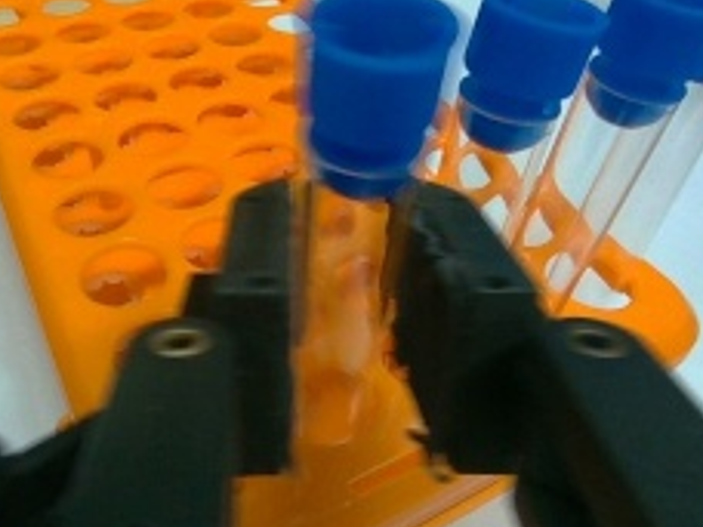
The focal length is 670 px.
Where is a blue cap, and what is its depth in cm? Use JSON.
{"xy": [386, 29], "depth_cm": 6.3}
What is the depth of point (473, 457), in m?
0.079
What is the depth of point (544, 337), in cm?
7.0
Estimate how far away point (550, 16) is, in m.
0.080
